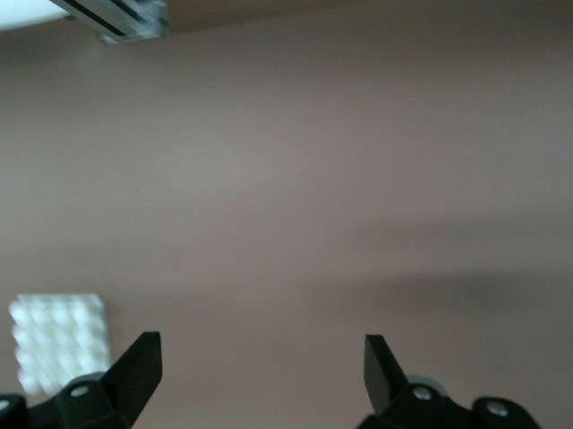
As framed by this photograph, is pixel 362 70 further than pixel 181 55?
No

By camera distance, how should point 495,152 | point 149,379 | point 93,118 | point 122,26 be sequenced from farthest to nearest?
point 93,118, point 122,26, point 495,152, point 149,379

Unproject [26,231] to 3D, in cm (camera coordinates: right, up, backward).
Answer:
(-37.5, -2.2, -49.0)

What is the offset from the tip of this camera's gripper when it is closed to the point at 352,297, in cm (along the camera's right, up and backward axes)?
(8.6, -3.7, -24.7)

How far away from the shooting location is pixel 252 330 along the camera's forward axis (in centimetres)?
43.8

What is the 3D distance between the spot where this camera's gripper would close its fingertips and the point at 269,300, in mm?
271

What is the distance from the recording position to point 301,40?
39.9 centimetres

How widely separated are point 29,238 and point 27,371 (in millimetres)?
195

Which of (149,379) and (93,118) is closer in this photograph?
(149,379)

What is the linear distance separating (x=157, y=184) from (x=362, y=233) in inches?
10.47

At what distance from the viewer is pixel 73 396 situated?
0.103 meters

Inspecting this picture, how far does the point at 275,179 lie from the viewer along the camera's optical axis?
41.7 cm

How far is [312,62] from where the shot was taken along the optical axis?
0.398 m

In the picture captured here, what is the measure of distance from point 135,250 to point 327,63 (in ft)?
1.110

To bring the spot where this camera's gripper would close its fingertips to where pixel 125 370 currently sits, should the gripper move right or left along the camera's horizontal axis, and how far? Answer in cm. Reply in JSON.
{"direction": "left", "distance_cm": 4.5}

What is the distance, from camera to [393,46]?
0.381 meters

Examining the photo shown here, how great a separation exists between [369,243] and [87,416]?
342mm

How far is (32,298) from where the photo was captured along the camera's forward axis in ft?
1.625

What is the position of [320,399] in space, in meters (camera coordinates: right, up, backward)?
(0.040, -0.228, -0.428)

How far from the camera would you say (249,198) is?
16.73 inches

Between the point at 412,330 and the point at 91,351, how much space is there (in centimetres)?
42.8

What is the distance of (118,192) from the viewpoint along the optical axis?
45.8cm

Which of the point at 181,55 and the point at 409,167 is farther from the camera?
the point at 181,55

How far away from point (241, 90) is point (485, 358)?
42.1 cm

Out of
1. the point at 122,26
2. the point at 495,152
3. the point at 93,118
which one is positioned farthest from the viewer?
the point at 93,118

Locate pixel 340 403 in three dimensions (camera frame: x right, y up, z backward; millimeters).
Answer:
(64, -232, -424)

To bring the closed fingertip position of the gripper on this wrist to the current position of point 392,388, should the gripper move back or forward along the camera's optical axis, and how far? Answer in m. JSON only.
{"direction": "back", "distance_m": 0.051}
